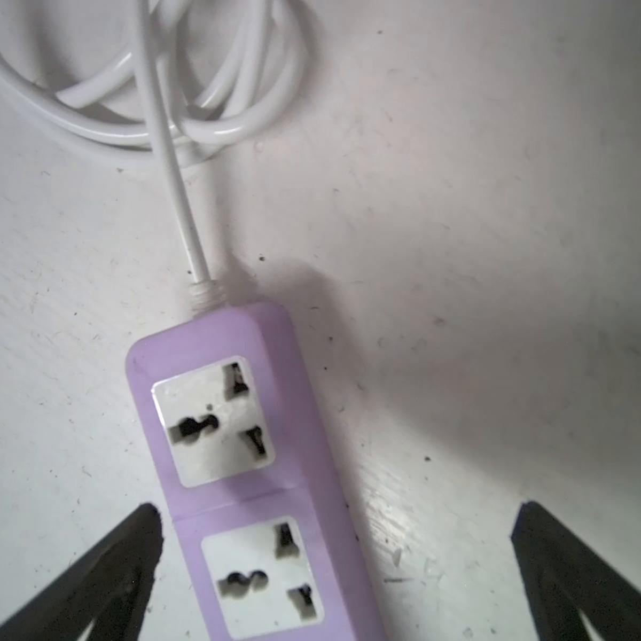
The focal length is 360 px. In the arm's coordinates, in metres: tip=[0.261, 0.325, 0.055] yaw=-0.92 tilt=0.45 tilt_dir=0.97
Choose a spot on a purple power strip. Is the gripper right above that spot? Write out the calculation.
Purple power strip: pixel (294, 488)
Going straight down, the gripper lands at: (354, 449)
Error right in the picture ≈ -0.016 m
Error up in the picture ≈ -0.001 m
Picture right, in the arm's axes = (cos(yaw), sin(yaw)) = (cos(-0.92), sin(-0.92)) = (0.606, -0.796)
Picture up, in the arm's axes = (-sin(yaw), cos(yaw)) = (0.796, 0.606)
Move = error right × picture right + error up × picture up = -0.016 × (0.606, -0.796) + (-0.001) × (0.796, 0.606) = (-0.010, 0.012) m
Target = tip + move = (0.261, 0.325) + (-0.010, 0.012) = (0.251, 0.337) m
Distance to move = √((-0.010)² + 0.012²) = 0.016 m
Lined up (within 0.02 m)? 0.016 < 0.02, so yes
